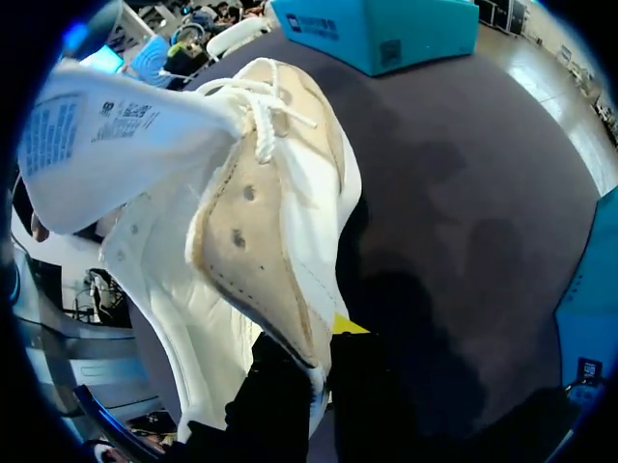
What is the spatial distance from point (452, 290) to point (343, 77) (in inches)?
12.82

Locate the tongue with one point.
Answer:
(106,125)

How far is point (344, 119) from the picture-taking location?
0.22 m

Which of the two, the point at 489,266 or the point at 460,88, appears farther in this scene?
the point at 460,88

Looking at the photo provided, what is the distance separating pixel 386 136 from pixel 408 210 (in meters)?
0.09

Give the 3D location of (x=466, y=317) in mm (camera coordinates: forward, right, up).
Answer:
(143, 134, -75)

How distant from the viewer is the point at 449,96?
19.5 centimetres

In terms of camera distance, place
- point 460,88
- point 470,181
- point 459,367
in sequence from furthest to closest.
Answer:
point 460,88 → point 470,181 → point 459,367

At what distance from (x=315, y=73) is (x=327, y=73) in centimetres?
2.4

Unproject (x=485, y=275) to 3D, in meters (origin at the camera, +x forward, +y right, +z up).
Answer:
(0.146, 0.156, -0.037)

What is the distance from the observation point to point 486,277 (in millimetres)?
145

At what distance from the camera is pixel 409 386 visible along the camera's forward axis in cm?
14.1

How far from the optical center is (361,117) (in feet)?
0.72

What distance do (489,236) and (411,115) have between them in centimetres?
16.9

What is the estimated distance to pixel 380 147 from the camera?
0.20 meters

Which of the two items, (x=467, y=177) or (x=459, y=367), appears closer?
(x=459, y=367)

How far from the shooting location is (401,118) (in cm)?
20.5

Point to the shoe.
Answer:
(251, 231)

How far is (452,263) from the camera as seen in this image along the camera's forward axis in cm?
15.8
